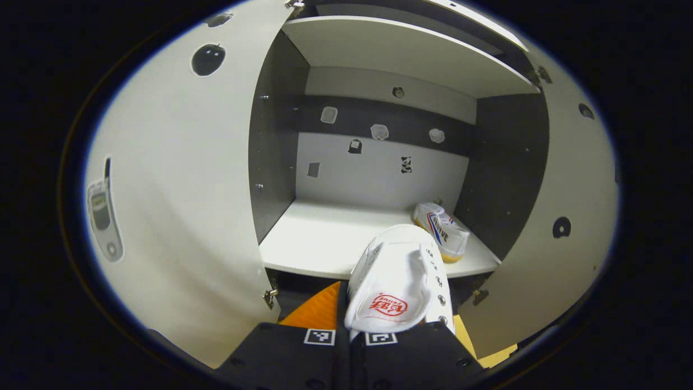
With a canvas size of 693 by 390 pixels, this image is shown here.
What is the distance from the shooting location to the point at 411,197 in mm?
489

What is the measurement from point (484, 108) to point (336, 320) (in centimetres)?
58.2

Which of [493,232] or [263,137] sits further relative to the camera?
[493,232]

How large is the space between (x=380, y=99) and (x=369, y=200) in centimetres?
31.0

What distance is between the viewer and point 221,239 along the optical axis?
15.3 centimetres

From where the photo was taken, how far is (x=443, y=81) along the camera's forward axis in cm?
33.0

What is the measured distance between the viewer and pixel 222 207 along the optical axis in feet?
0.508

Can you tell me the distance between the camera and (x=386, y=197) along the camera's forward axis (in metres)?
0.490

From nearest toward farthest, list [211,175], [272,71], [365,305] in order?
[365,305] < [211,175] < [272,71]

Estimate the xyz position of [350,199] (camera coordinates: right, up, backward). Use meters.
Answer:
(0.012, -0.014, -0.495)

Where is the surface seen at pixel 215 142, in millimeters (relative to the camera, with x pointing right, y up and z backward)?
(-121, 56, -126)

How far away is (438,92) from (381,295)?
1.712 ft

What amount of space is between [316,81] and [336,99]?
0.079m

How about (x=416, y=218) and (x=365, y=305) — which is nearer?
(x=365, y=305)

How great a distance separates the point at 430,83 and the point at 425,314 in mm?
533

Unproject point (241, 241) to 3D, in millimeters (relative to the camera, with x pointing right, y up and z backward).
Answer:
(-135, -67, -195)

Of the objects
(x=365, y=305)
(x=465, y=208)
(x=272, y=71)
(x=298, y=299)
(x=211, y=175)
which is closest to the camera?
(x=365, y=305)

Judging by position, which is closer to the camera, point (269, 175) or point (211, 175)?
point (211, 175)

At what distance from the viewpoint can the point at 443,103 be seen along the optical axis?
1.226 feet

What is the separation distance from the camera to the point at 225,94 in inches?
4.41

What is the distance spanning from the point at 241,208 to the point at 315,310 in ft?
0.536

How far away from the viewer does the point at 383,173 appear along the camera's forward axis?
46.2cm

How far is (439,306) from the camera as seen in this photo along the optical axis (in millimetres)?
78
